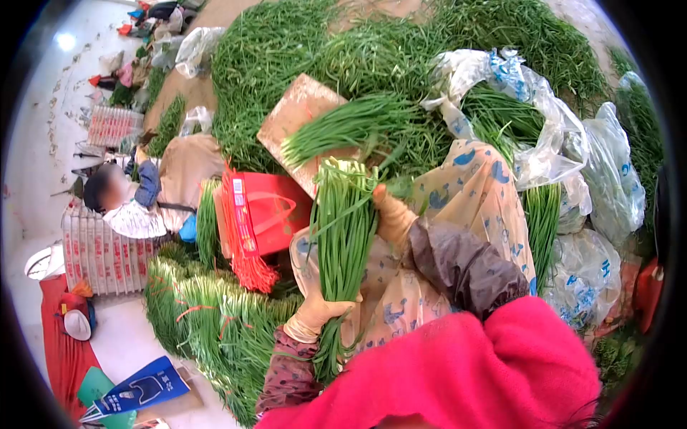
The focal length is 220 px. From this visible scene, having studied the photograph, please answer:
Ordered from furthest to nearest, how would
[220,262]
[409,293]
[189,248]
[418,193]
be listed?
[189,248], [220,262], [418,193], [409,293]

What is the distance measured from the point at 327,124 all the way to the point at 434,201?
0.39 m

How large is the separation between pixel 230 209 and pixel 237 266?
196 millimetres

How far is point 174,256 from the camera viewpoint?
44.02 inches

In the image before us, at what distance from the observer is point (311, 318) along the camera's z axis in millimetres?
338

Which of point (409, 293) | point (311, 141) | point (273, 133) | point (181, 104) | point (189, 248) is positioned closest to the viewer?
point (409, 293)

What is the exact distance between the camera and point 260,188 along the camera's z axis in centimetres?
70.8

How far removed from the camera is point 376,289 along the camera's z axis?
1.526 ft

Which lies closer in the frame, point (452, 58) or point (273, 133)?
point (452, 58)

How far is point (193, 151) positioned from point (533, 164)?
4.806 feet

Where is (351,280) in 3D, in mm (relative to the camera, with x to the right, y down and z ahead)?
(24, 112, 371)

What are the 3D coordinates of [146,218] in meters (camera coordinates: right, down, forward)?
(-0.927, 0.010, 0.761)

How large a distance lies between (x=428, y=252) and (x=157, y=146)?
2565mm

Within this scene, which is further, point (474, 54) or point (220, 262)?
point (220, 262)

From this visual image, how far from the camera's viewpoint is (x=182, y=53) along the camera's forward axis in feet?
3.98

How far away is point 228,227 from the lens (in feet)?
2.25

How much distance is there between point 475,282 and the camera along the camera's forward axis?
10.08 inches

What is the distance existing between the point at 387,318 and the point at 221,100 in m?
1.56

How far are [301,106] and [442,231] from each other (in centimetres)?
64.2

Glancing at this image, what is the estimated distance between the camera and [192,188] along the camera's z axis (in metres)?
0.99

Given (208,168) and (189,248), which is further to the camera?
(189,248)

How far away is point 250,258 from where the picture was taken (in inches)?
25.60

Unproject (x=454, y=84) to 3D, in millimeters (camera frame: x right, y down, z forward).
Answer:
(372, -422, 531)
